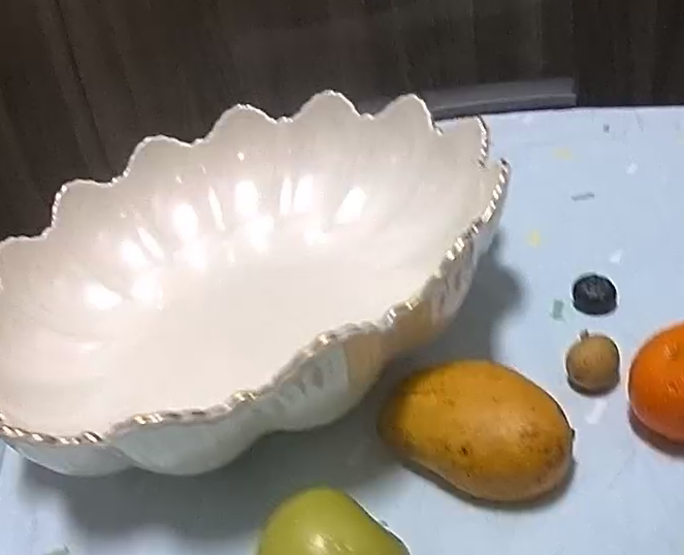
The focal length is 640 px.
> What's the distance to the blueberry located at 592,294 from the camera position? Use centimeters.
Along the camera's viewing axis, the blueberry located at 592,294 is 28.0 cm out.
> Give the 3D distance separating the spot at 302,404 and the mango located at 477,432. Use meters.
Between the spot at 302,404 and the mango located at 477,432, the distance is 0.059 m.
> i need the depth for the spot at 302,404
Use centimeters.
The camera sees the spot at 302,404 at a depth of 20.8 cm.
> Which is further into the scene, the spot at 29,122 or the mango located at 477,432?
Comparing how far the spot at 29,122 and the mango located at 477,432 are from the camera, the farther is the spot at 29,122.
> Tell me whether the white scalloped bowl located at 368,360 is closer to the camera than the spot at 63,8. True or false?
true
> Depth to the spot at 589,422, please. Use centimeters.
From the viewpoint of this photo, the spot at 589,422 is 22.8 cm away.
